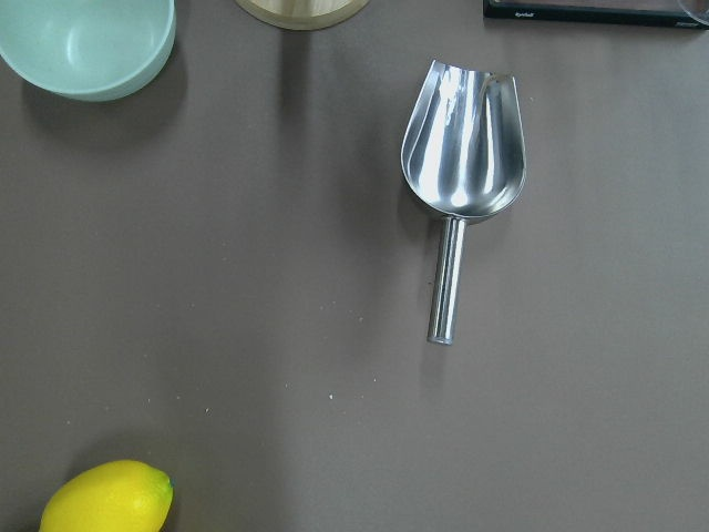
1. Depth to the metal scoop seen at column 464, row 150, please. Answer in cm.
41.3
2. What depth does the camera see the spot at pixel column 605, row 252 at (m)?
0.432
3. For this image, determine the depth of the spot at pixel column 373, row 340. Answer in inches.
16.3
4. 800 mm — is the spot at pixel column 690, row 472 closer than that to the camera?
Yes
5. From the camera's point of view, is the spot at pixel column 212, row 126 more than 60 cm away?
No
